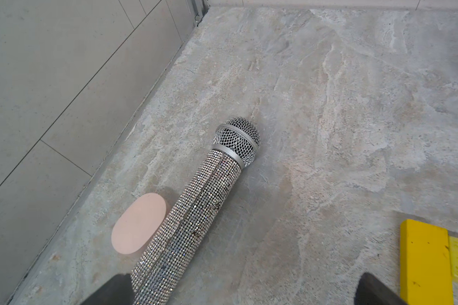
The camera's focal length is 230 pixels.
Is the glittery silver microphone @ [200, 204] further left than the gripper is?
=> yes
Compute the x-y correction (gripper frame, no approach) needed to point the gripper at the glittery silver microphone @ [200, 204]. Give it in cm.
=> left 3.7 cm, down 4.6 cm
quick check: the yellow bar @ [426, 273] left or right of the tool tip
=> right
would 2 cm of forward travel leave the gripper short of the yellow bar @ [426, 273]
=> yes
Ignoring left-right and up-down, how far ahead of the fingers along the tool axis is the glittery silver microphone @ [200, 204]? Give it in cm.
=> 10.0 cm
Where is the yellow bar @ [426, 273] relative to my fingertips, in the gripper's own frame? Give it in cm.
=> right 13.7 cm, down 6.9 cm, forward 5.4 cm
